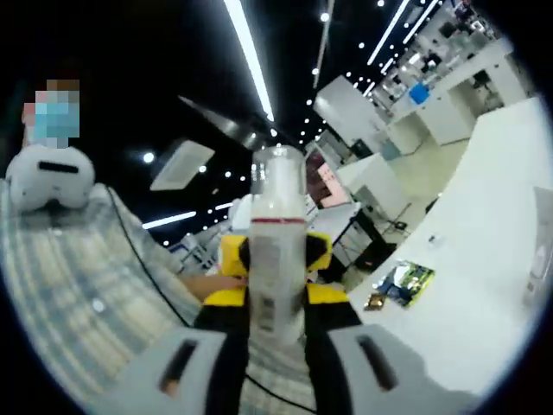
1. Is the surface at <391, 298> more distant from the camera than 51cm?
nope
2. camera to the colourful flat packet at pixel <399, 284> distance pls
Give it in cm.
35.6
3. Estimate the camera's range to the surface at <265, 277>. Give it in cm.
9.0
4. I'd like to know which is nearer the camera: the surface at <294, 199> or the surface at <390, 118>.
surface at <294, 199>
5. How much distance separates the camera from the surface at <300, 102> (cm)?
414.4
6. distance from camera to the surface at <250, 270> (cm)?
9.5
